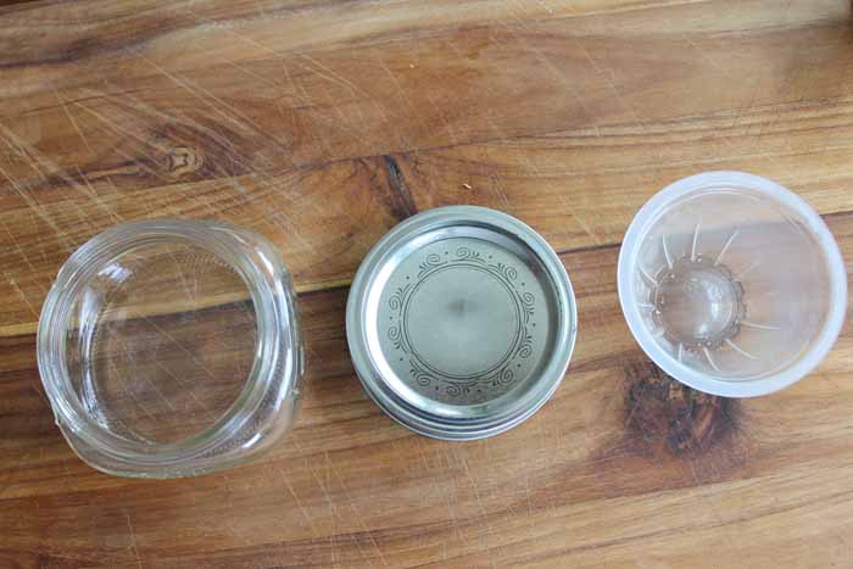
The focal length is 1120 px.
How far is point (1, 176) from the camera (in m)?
0.449
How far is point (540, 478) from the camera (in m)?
0.428
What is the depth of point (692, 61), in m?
0.446
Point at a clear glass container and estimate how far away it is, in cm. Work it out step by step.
Location: (172, 347)
Opposite edges: (53, 403), (294, 294)
Size in the image = sqrt((294 - 53)^2 + (403 - 294)^2) = 265 px
Real size ≈ 10.3 cm
Depth = focal length * real size / size in the image = 1120 * 10.3 / 265 = 43.5 cm
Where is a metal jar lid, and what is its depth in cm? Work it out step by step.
Location: (461, 323)
Opposite edges: (427, 433), (495, 211)
Size in the image = sqrt((495 - 427)^2 + (433 - 211)^2) = 232 px
Real size ≈ 8.8 cm
Depth = focal length * real size / size in the image = 1120 * 8.8 / 232 = 42.5 cm
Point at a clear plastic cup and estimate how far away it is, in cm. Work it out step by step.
Location: (732, 284)
Opposite edges: (640, 211), (823, 357)
Size in the image = sqrt((823 - 640)^2 + (357 - 211)^2) = 234 px
Real size ≈ 9.1 cm
Depth = focal length * real size / size in the image = 1120 * 9.1 / 234 = 43.6 cm
